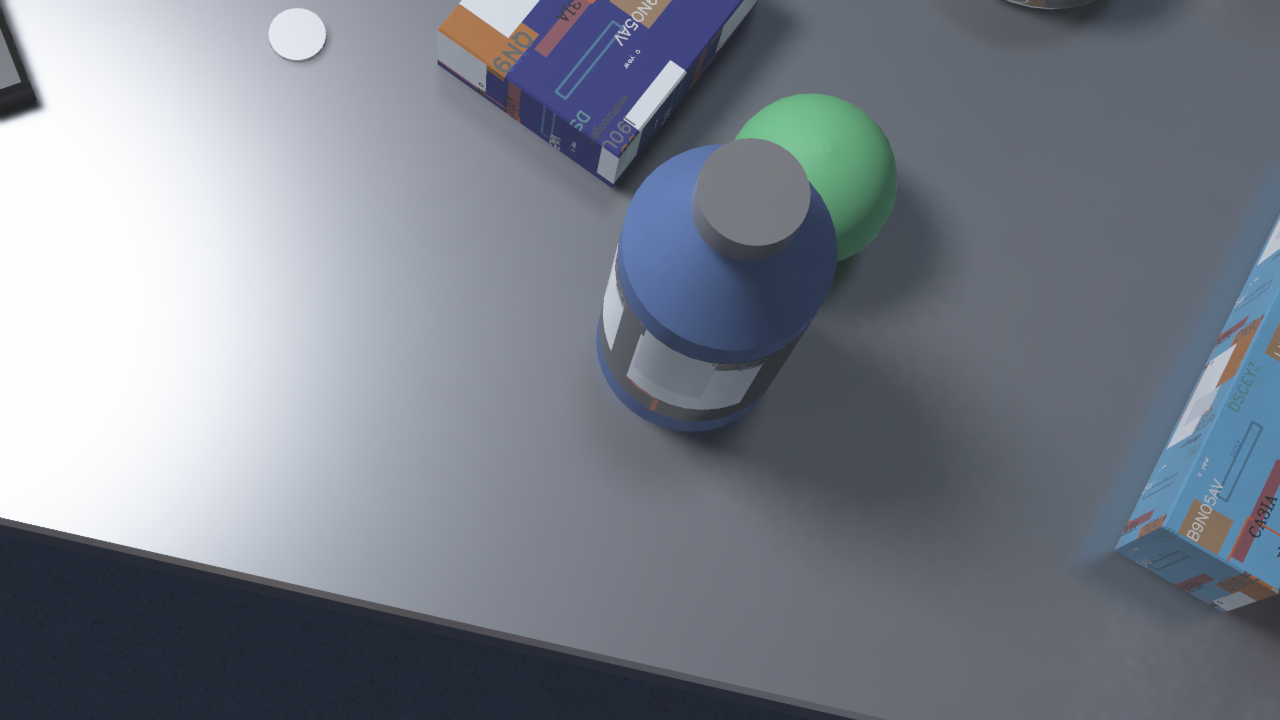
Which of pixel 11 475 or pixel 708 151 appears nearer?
pixel 708 151

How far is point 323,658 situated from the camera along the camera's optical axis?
1492 millimetres

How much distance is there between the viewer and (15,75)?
606 millimetres

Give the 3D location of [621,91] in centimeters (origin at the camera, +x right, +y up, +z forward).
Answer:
(-0.6, 8.9, 60.9)

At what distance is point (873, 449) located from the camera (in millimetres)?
615

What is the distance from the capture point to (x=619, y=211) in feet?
2.063

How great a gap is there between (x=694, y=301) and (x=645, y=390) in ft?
0.260

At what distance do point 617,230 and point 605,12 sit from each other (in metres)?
0.073

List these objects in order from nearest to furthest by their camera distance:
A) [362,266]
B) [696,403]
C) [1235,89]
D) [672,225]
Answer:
1. [672,225]
2. [696,403]
3. [362,266]
4. [1235,89]

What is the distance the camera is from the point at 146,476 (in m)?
0.589

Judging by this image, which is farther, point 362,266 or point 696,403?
point 362,266

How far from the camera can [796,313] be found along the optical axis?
1.688 feet

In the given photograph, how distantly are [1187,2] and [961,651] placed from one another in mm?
255

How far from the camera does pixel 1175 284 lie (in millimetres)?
641

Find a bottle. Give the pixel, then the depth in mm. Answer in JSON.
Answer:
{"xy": [713, 283], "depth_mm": 500}

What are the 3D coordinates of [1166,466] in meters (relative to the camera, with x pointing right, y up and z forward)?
(0.174, -0.035, 0.607)

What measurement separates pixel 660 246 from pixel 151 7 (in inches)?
9.13

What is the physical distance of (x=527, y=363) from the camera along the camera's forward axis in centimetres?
61.1
